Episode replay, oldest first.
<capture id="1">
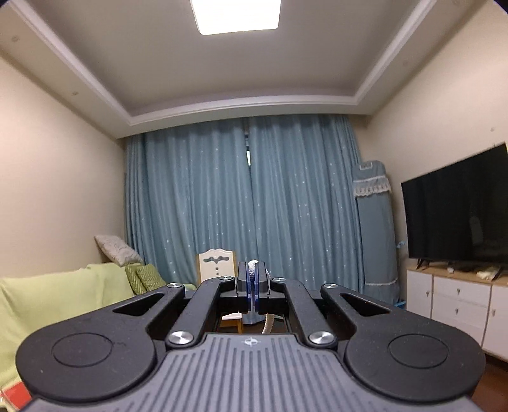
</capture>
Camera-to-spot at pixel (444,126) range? 1.35 m
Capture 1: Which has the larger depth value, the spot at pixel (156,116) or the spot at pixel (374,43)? the spot at pixel (156,116)
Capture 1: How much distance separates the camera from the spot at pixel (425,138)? 1.61 m
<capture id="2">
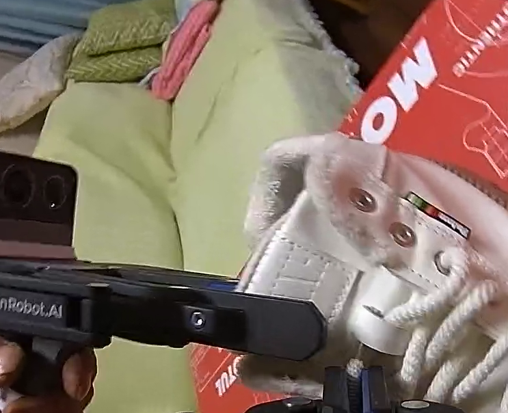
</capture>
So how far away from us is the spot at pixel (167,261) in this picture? 1.40 m
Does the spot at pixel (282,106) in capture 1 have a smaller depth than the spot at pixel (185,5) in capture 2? no
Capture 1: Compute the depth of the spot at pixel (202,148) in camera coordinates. 2.70 m
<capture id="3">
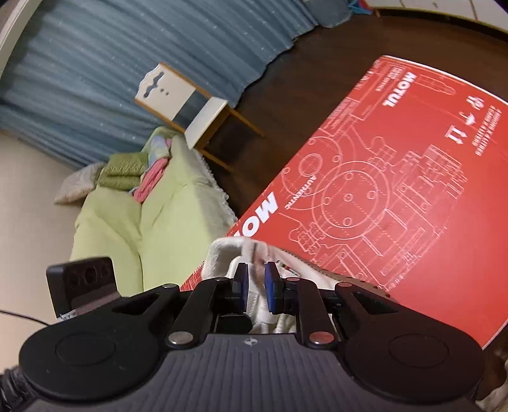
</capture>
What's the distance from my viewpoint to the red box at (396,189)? 0.25 m
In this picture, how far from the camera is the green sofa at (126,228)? 1.47 m
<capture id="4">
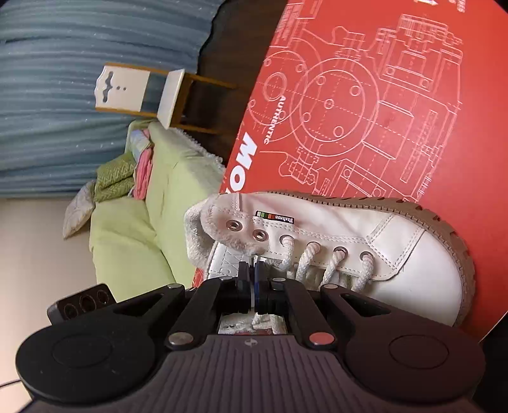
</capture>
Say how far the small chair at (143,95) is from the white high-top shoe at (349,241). 1.85 m
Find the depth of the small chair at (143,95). 1.48 m
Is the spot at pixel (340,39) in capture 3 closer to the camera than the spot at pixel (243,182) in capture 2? no
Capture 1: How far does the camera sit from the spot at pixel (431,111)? 1.46 m
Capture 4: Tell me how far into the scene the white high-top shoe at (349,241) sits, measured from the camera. 0.14 m
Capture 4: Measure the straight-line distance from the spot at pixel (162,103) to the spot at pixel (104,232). 0.99 m
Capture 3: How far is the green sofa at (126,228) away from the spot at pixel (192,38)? 1.75 m
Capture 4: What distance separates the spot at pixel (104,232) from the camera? 1.34 m
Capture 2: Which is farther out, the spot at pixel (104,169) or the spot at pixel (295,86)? the spot at pixel (104,169)
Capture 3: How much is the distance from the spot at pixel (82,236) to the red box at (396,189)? 1.52 m
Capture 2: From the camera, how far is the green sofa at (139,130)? 1.73 m
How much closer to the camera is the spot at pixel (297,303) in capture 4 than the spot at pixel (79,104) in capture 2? 1.65 m
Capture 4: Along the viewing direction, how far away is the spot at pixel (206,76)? 1.82 m
